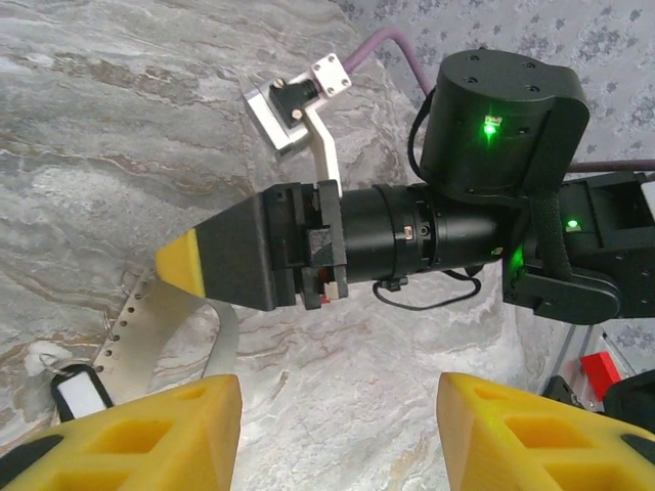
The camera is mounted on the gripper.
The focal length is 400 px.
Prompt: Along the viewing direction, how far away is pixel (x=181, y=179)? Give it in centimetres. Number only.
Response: 33.3

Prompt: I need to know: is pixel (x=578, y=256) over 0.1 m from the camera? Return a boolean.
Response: true

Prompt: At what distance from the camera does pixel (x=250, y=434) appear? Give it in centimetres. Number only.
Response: 26.9

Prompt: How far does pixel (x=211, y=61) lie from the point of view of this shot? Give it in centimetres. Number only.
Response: 42.3

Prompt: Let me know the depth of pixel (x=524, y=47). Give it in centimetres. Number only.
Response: 60.1

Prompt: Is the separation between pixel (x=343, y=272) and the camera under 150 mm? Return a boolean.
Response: false

